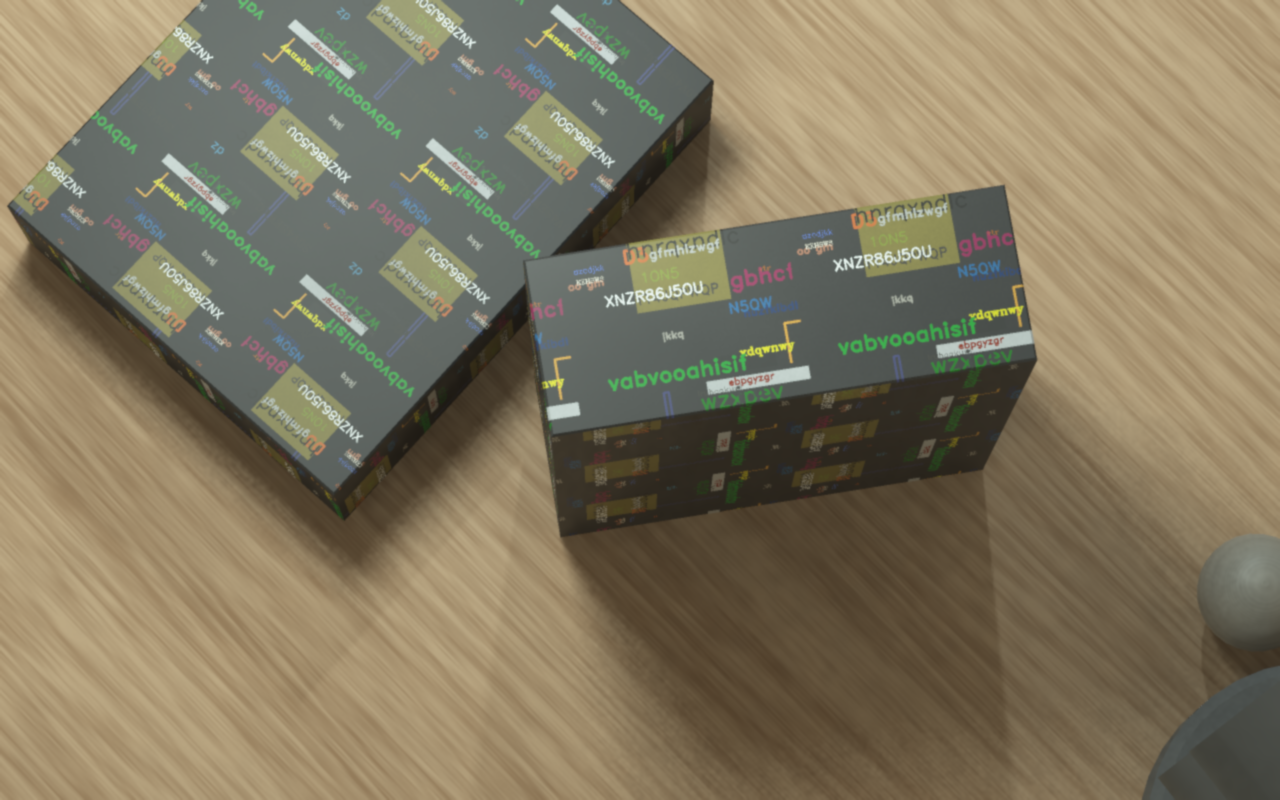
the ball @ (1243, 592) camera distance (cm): 141
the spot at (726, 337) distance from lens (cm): 127
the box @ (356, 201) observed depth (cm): 142
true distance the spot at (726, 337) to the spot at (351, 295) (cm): 20
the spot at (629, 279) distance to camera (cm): 127
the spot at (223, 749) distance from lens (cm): 144
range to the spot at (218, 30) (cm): 143
